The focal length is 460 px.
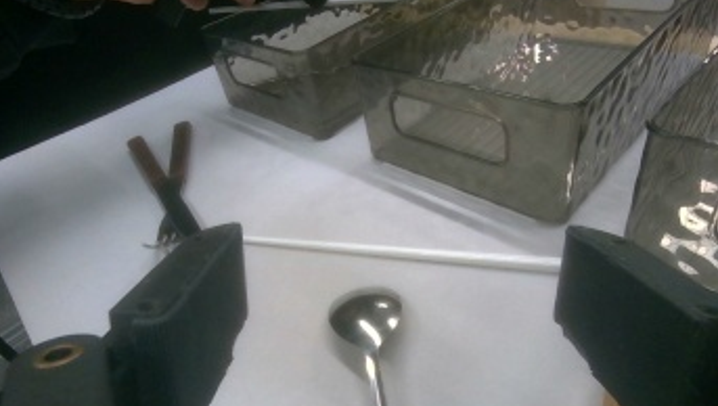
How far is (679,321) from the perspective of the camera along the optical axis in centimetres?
6.8

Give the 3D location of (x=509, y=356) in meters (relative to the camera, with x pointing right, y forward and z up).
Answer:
(0.068, 0.201, -0.069)

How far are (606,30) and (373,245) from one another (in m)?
0.324

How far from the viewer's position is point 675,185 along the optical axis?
190 mm

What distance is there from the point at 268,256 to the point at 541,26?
0.358 meters

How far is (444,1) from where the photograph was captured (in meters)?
0.423

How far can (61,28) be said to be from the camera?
355 mm

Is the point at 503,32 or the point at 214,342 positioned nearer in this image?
the point at 214,342

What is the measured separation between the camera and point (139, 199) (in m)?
0.361

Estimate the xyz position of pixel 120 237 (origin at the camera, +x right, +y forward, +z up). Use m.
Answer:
(-0.172, 0.327, -0.025)

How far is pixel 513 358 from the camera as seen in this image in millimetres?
200

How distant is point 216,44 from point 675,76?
1.201ft

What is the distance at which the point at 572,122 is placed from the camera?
21.6 centimetres

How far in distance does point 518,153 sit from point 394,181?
9.7cm

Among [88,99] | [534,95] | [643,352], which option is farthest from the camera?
[88,99]

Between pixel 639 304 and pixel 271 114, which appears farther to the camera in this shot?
pixel 271 114

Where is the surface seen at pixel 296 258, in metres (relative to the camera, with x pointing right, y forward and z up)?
(-0.038, 0.276, -0.034)

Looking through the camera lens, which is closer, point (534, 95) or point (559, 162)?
point (559, 162)

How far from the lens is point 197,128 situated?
1.451 feet

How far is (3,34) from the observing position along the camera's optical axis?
12.83 inches

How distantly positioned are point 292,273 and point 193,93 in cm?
33.0

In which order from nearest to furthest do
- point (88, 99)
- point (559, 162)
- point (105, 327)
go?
point (559, 162) → point (105, 327) → point (88, 99)

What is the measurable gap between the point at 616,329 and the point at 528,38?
1.420ft
